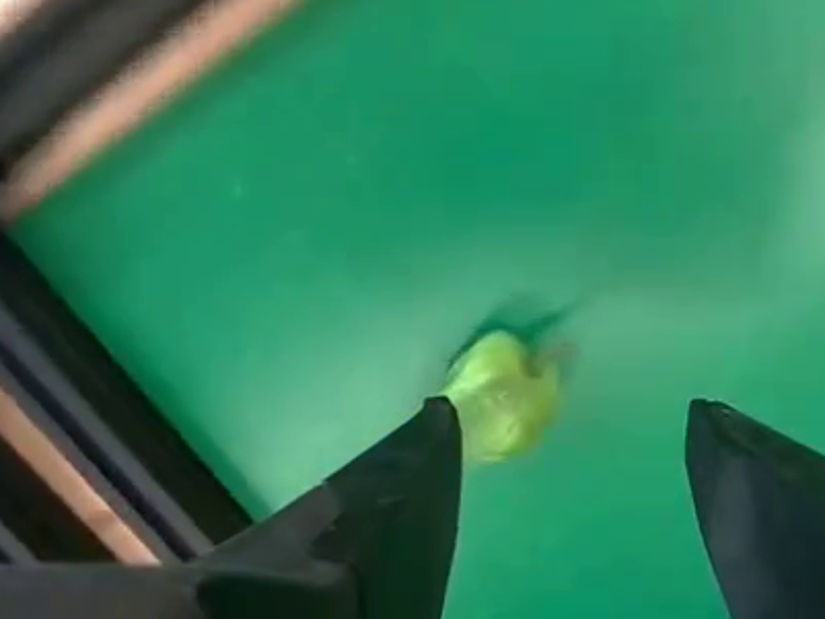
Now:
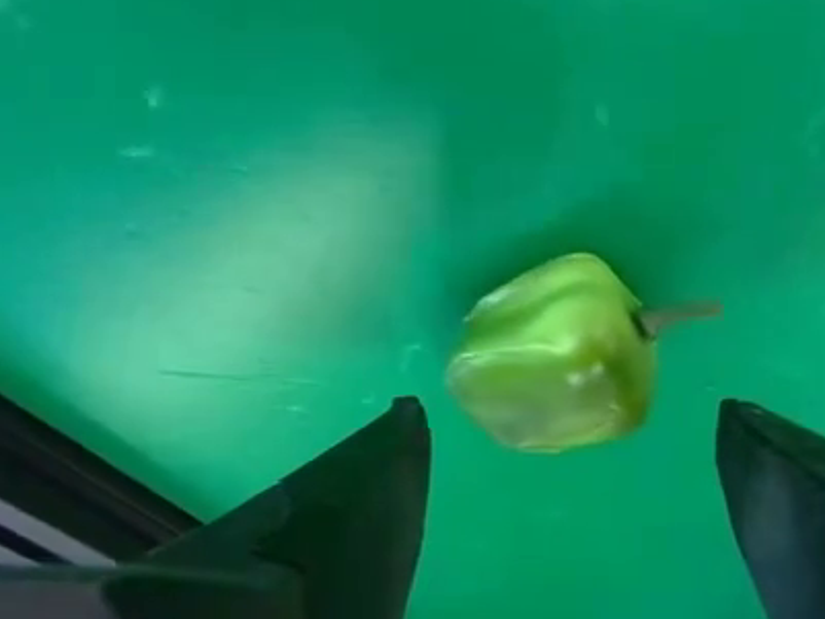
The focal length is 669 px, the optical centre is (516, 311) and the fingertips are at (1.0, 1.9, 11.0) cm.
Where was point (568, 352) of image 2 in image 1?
[481, 388]
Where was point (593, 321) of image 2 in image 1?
[495, 368]
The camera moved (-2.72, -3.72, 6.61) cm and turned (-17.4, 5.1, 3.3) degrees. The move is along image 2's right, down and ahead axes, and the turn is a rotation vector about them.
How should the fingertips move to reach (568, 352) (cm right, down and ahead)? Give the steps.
Same point in image 1: (481, 388)
Lens distortion: small
Corrected for the turn = (481, 388) rotated by (17.4, -5.1, -3.3) degrees = (418, 186)
Disparity in y = 186 − 352 = -166 px
Pixels from centre = 186 − 311 = -125 px
Depth = (focal length × move down − pixels from centre × move ahead) / disparity = (669 × (-3.72) − (-125) × 6.61) / (-166) = (-2488.68 − (-826.25)) / (-166) = -1662.43 / (-166) = 10.0 cm
Right of the camera = (x − centre x) × depth / focal length = (568 − 516) × 10.0 / 669 = 0.8 cm
Down from the camera = (y − centre y) × depth / focal length = (352 − 311) × 10.0 / 669 = 0.6 cm
Offset = (right, down, depth) − fingertips = (0.8, 0.6, 10.0) − (1.0, 1.9, 11.0) = (-0.2, -1.3, -1.0) cm
Would the fingertips close on that exact spot? maybe
